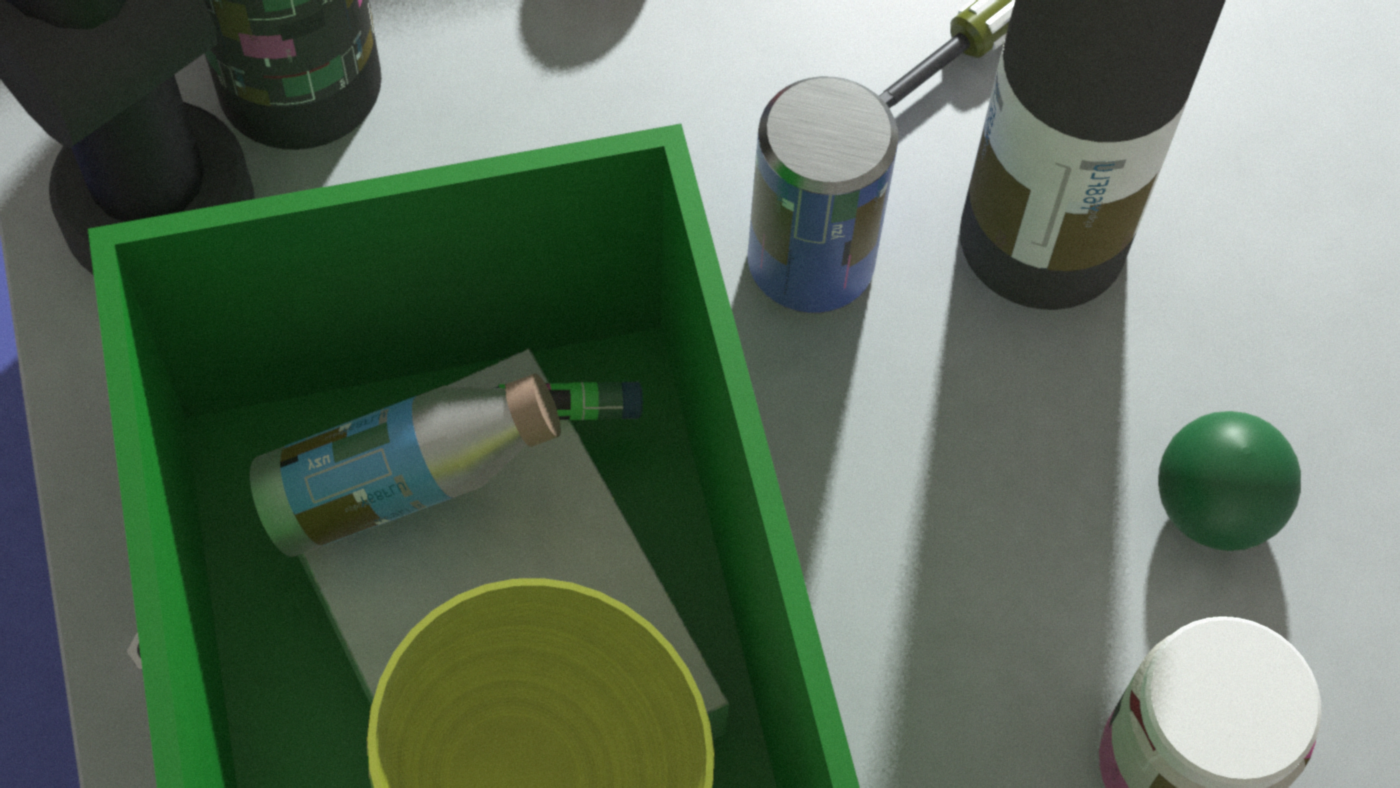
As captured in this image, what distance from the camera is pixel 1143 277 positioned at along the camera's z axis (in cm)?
114.7

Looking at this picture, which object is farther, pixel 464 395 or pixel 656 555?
pixel 656 555

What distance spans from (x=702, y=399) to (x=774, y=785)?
180mm

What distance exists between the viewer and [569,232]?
1.02m

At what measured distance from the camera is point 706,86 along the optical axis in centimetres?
119.4

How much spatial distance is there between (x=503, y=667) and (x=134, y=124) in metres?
0.32

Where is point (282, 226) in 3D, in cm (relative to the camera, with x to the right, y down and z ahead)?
(-18.1, -7.3, 96.2)

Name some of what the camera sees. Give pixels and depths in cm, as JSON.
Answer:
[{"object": "ball", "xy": [1229, 480], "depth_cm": 102.6}, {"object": "jar", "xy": [1214, 712], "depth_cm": 93.8}]

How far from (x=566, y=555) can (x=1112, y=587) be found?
0.871ft

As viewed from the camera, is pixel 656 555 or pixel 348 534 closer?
pixel 348 534

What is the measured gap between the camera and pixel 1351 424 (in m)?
1.11

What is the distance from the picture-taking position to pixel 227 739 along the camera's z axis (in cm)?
100.8

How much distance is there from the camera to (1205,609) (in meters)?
1.06

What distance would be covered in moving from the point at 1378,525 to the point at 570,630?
42.2 centimetres

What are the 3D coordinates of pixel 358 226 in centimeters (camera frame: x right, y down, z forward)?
(-15.0, -7.4, 97.6)

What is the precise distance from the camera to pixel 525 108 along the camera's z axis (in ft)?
3.89

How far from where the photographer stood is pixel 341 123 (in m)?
1.16

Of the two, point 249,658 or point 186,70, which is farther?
point 186,70
